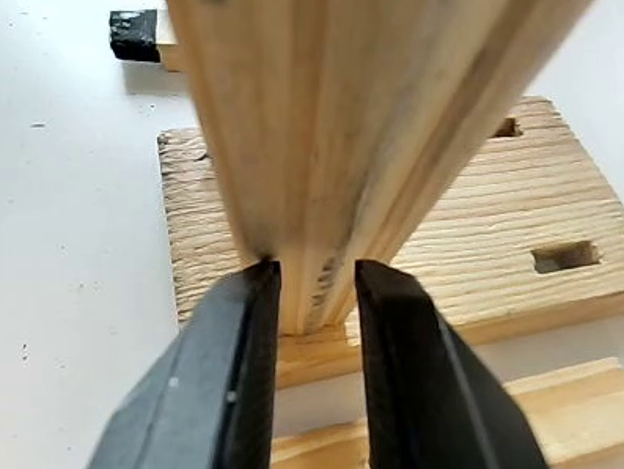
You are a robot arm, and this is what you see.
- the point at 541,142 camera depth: 9 inches
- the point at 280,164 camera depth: 3 inches
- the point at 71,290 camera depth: 8 inches
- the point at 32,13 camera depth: 13 inches
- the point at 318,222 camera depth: 3 inches
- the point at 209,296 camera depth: 3 inches
